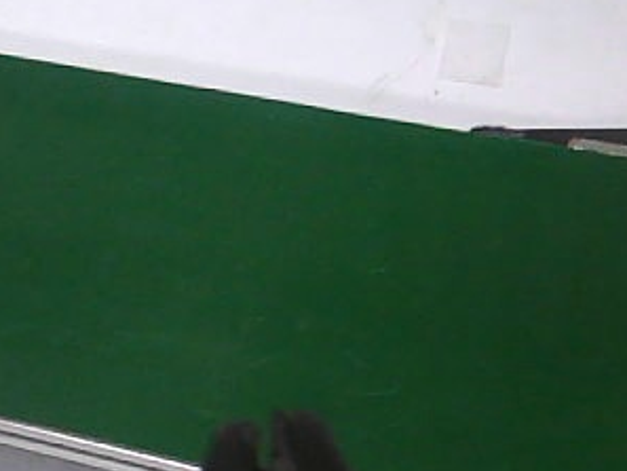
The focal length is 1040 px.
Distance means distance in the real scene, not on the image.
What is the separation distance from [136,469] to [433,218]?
0.430 ft

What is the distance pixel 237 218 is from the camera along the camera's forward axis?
0.366m

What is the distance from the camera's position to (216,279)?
352 millimetres

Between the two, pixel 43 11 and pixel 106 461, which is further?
pixel 43 11

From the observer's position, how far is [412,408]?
1.064 ft

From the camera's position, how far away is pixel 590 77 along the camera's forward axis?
48.7 cm

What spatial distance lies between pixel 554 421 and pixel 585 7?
0.854 feet

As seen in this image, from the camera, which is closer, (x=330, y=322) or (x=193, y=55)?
(x=330, y=322)

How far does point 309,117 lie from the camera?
15.29 inches

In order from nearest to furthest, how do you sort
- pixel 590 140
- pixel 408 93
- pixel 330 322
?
pixel 330 322, pixel 590 140, pixel 408 93

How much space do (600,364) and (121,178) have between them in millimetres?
177

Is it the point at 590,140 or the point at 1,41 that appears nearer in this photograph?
the point at 590,140

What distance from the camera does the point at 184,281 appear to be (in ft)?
1.155

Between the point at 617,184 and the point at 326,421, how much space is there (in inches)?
5.26

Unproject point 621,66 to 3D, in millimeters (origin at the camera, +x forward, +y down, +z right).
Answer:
(489, -78, 142)

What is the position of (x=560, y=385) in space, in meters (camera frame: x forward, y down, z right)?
(0.327, 0.046, 0.076)

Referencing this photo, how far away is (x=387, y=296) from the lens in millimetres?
346

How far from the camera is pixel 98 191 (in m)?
0.374

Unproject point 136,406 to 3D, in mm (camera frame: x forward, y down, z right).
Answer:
(327, 54, -56)

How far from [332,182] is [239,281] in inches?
2.02

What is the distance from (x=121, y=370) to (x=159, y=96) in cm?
11.5

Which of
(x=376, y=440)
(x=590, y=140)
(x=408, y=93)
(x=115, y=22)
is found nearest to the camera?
(x=376, y=440)

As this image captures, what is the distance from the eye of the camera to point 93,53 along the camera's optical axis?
0.509m
